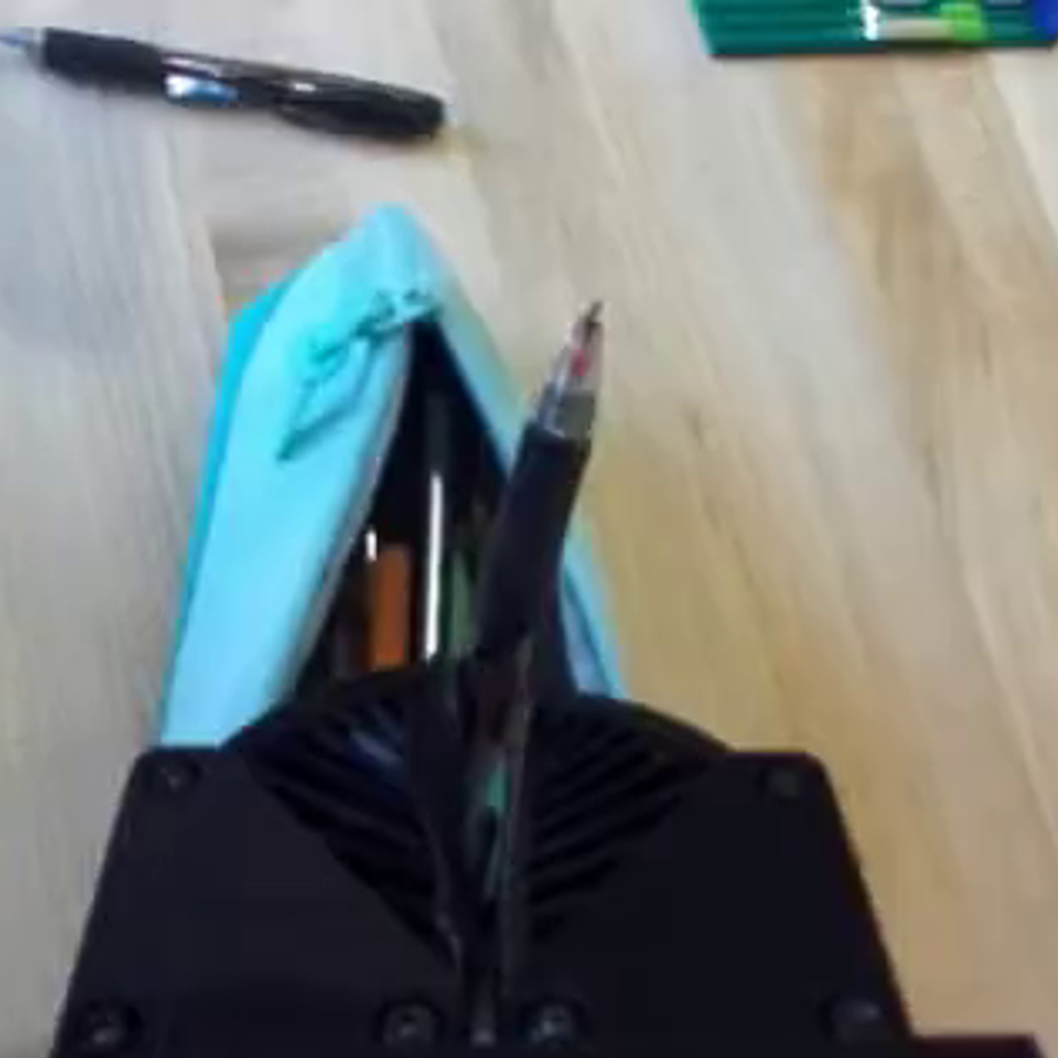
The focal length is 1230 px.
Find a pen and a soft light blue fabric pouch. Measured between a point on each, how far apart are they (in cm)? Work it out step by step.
Pen: at (327, 102), depth: about 40.3 cm
Soft light blue fabric pouch: at (317, 340), depth: about 30.5 cm
Gap across the image: about 9.8 cm
Depth gap = 40.3 - 30.5 = 9.8 cm
Straight-line distance = sqrt(gap across the image^2 + depth gap^2) = sqrt(9.8^2 + 9.8^2) = 13.9 cm
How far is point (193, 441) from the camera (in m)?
0.36
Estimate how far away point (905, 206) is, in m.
0.46
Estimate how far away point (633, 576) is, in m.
0.39
